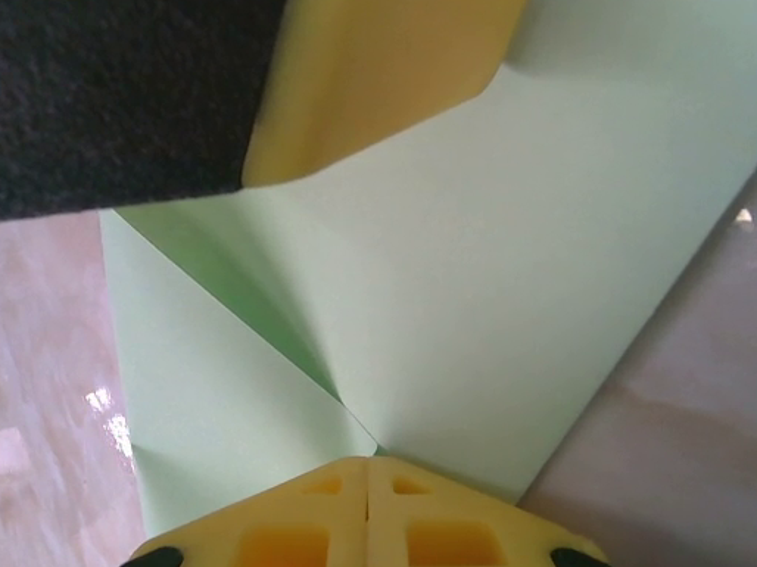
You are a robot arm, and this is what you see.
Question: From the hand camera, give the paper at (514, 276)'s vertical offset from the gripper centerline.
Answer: 3.6 centimetres up

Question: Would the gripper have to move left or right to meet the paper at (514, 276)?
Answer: right

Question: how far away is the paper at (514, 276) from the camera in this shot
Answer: 8.0 centimetres

